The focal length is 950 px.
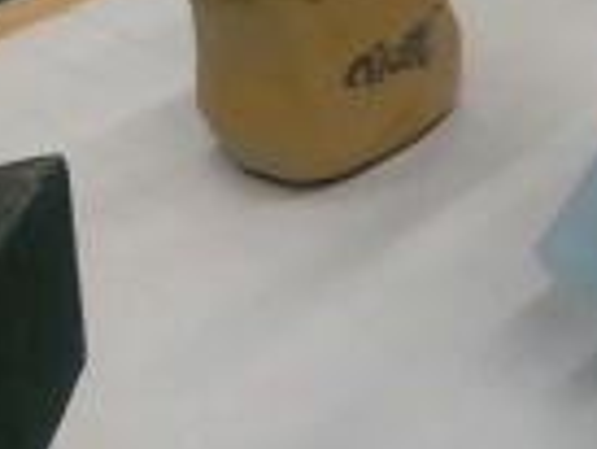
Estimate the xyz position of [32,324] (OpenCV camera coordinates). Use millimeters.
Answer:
(-27, 11, 99)

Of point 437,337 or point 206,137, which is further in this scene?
point 206,137

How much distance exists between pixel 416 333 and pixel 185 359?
0.187 ft

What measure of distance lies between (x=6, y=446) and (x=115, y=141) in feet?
0.81

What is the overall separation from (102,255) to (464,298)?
107 millimetres

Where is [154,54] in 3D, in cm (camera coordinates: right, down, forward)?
(-5.7, -6.7, 38.4)

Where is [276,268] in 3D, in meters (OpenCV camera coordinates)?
(-0.006, 0.012, 0.257)

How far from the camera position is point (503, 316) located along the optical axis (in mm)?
225

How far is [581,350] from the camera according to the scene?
0.21 m

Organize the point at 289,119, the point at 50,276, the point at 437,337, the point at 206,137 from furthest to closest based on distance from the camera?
the point at 206,137 > the point at 289,119 > the point at 437,337 > the point at 50,276

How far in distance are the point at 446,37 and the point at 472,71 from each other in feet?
0.14

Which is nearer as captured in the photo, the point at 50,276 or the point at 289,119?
the point at 50,276

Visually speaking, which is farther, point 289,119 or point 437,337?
point 289,119

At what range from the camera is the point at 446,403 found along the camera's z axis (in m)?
0.21

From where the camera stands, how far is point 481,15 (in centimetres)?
36.2

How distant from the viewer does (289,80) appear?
0.27 meters

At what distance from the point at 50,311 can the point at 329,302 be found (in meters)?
0.14

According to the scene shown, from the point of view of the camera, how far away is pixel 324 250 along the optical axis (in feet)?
0.85

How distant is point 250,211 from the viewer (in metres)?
0.28

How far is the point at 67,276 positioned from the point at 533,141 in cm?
20.3

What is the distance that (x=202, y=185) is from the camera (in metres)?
0.30

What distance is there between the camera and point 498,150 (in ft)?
0.93

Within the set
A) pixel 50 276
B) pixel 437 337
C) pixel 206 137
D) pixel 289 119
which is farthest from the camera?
pixel 206 137
